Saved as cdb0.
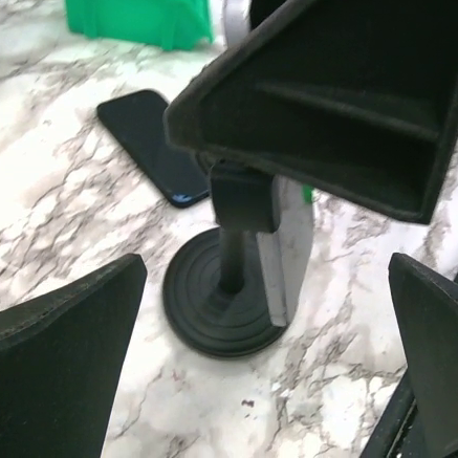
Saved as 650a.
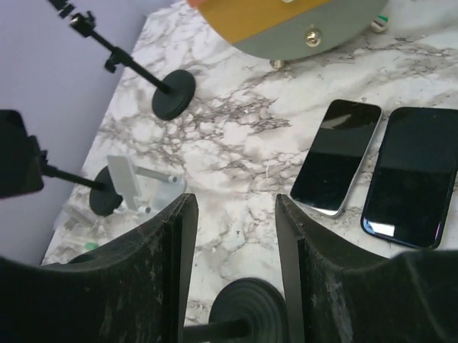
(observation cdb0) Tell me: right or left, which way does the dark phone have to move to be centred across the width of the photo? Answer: Right
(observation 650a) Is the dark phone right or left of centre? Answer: Left
